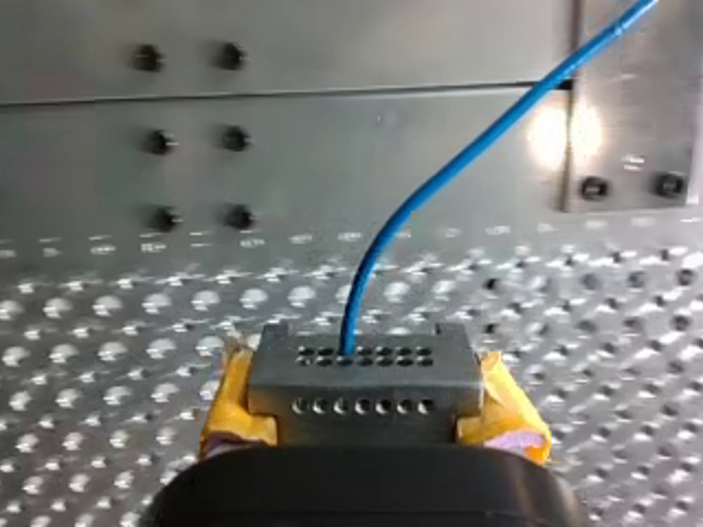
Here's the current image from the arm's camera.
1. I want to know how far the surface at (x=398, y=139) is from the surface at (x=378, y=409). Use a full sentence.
The surface at (x=398, y=139) and the surface at (x=378, y=409) are 6 inches apart.
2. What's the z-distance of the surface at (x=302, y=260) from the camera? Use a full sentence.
The estimated depth of the surface at (x=302, y=260) from the camera is 11 inches.
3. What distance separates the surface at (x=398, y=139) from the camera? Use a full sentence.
The picture puts the surface at (x=398, y=139) at a depth of 10 inches.
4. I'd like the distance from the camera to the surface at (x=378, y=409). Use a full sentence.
In camera coordinates, the surface at (x=378, y=409) has a depth of 5 inches.
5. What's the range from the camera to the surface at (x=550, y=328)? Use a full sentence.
The depth of the surface at (x=550, y=328) is 11 inches.
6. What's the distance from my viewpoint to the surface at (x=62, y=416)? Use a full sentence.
By my estimate, the surface at (x=62, y=416) is 11 inches from the camera.
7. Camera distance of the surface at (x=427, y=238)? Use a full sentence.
The surface at (x=427, y=238) lies at roughly 11 inches from the camera.
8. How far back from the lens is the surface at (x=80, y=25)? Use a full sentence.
The surface at (x=80, y=25) appears at a camera distance of 10 inches.
